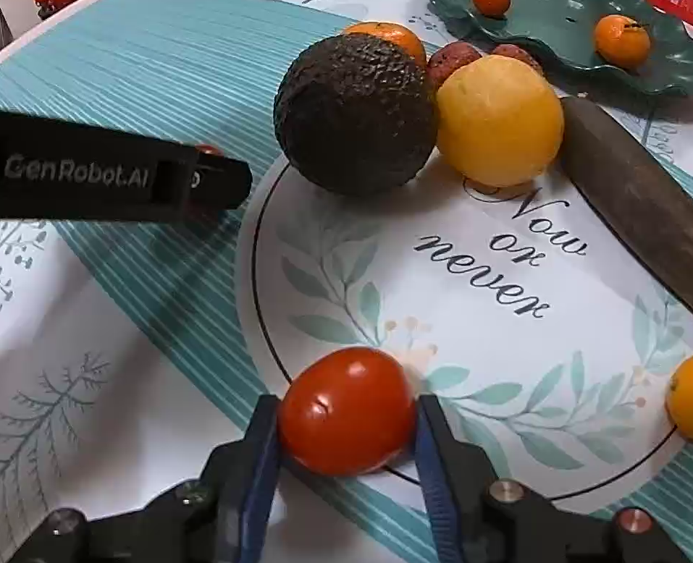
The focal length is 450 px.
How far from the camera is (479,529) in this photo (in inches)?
2.77

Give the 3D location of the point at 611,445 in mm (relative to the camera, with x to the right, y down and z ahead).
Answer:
(85, 52, 117)

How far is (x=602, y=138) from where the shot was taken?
0.501ft

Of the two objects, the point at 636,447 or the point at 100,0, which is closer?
the point at 636,447

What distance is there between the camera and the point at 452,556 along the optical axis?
71 millimetres

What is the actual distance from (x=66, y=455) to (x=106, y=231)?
0.097m

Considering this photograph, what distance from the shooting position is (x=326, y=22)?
10.51 inches

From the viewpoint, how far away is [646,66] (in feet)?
0.766

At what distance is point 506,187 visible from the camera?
0.578ft

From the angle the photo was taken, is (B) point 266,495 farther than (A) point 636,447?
No

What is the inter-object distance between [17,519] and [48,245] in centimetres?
12.1

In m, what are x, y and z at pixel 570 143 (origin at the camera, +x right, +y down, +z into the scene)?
(0.095, -0.059, 0.164)

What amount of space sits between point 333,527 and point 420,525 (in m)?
0.024

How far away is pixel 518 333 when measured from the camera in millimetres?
140

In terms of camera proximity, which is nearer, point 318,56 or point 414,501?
point 414,501

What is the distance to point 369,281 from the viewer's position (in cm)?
15.3

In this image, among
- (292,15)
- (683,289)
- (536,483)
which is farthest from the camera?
(292,15)

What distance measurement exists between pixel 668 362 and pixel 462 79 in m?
0.130

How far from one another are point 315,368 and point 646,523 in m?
0.088

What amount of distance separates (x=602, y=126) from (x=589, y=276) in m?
0.066

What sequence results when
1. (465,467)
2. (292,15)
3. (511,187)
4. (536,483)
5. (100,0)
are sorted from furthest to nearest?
1. (100,0)
2. (292,15)
3. (511,187)
4. (536,483)
5. (465,467)

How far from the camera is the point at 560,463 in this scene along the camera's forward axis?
0.116 metres

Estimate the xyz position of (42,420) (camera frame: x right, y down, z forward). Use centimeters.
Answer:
(-11.0, 4.9, 12.7)
